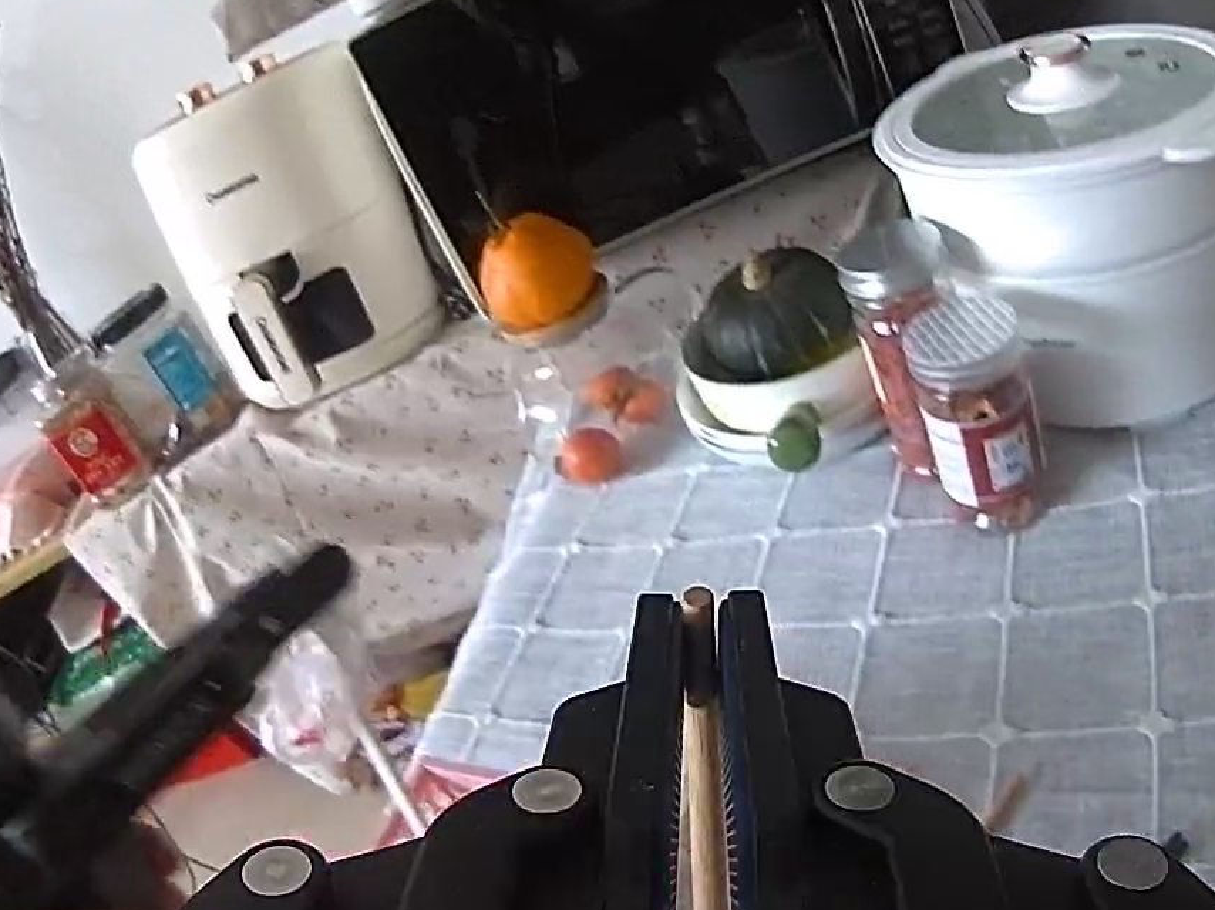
### Width of the jar near <963, 353> please. Use inches.
Around 2.2 in, I'd say.

